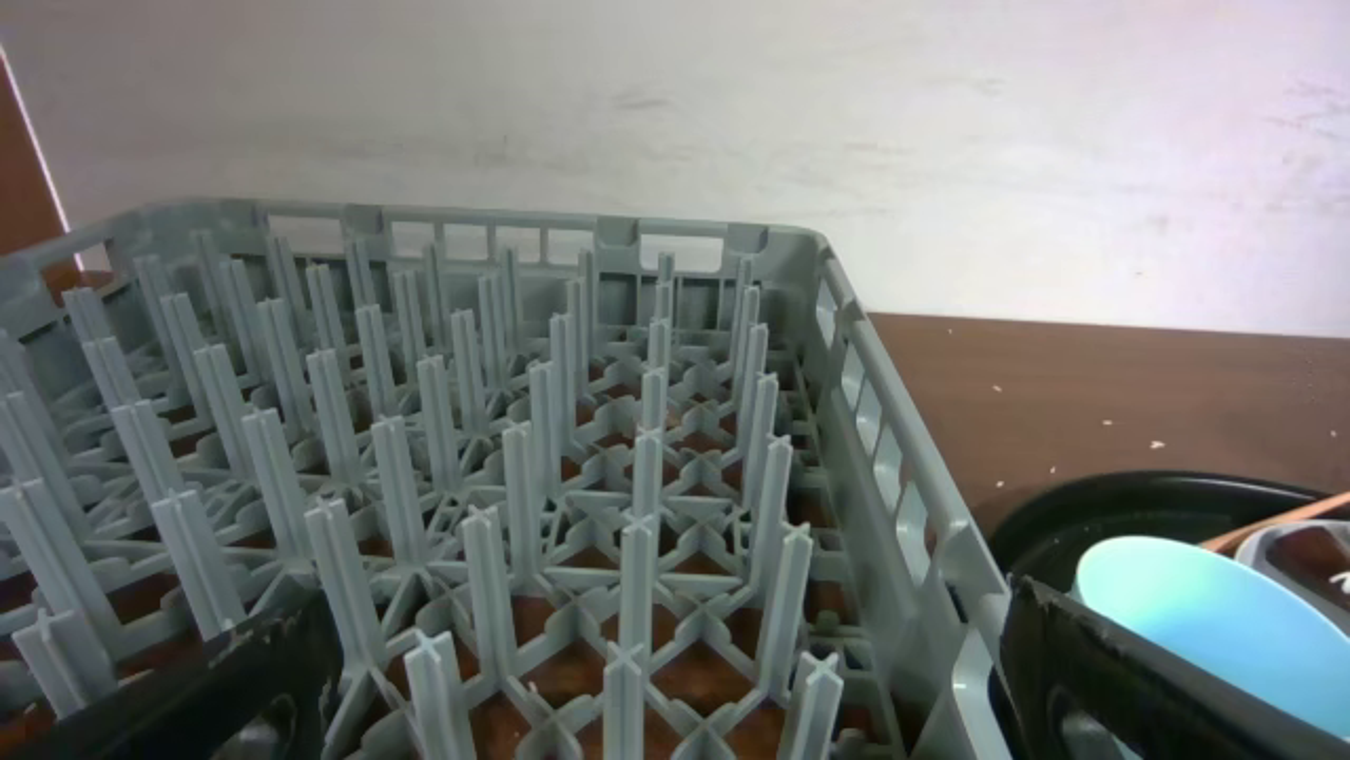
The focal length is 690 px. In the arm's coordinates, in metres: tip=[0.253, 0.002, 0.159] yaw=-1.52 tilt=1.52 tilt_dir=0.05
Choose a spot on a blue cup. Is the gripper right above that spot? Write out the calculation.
Blue cup: at (1192, 600)
Where the gripper would land: below the image
Offset right in the image ≈ 0.190 m
Offset up in the image ≈ 0.106 m
Image right, in the arm's axes = (cos(yaw), sin(yaw)) = (cos(-1.52), sin(-1.52)) = (0.051, -0.999)
Image up, in the arm's axes = (-sin(yaw), cos(yaw)) = (0.999, 0.051)
Move = offset right * image right + offset up * image up = 0.190 * (0.051, -0.999) + 0.106 * (0.999, 0.051) = (0.116, -0.184) m
Target = tip + move = (0.253, 0.002) + (0.116, -0.184) = (0.369, -0.182) m
Distance to move = sqrt(0.116^2 + (-0.184)^2) = 0.218 m
Lined up (within 0.02 m)? 0.218 >= 0.02, so no
